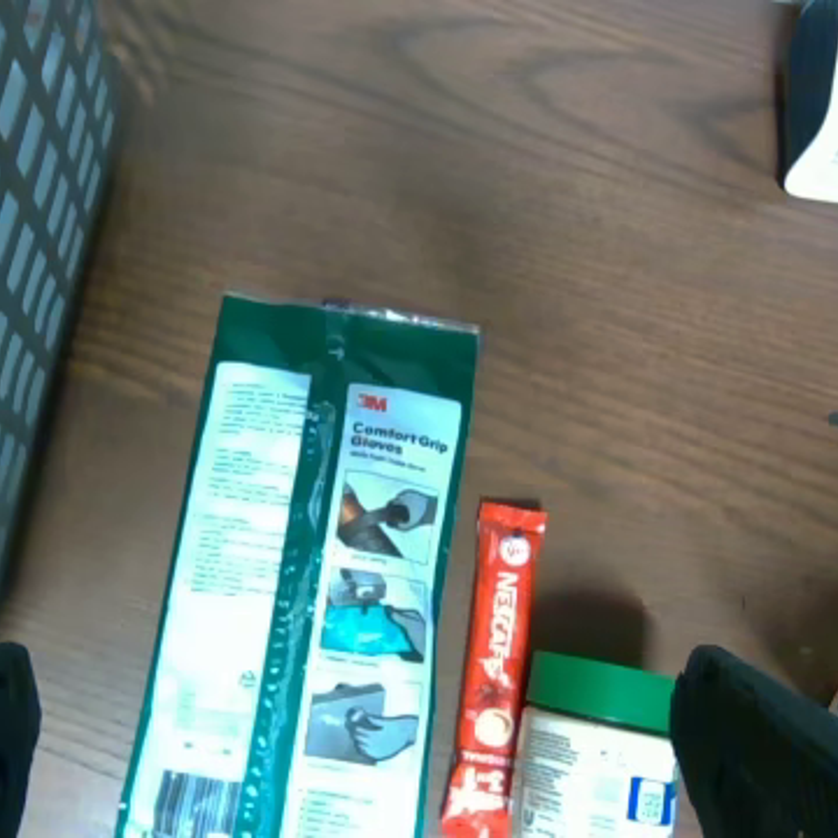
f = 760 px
Operator: Which sits closer to the frame's right border: the red packet @ [513, 527] or the long green glove package? Answer in JSON.
Robot: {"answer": "the red packet"}
Operator: Pulling the long green glove package toward the side edge of the photo it's closest to: left or right? Answer in JSON.
Robot: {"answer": "left"}
Operator: In standard image coordinates, where y grows downward, which of the red packet @ [513, 527] or the long green glove package has the larger y value? Answer in JSON.
Robot: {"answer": "the long green glove package"}
Operator: If you crop this photo a little at a time from the bottom edge, which of the red packet @ [513, 527] or the long green glove package gets cut off first? Answer in JSON.
Robot: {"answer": "the long green glove package"}
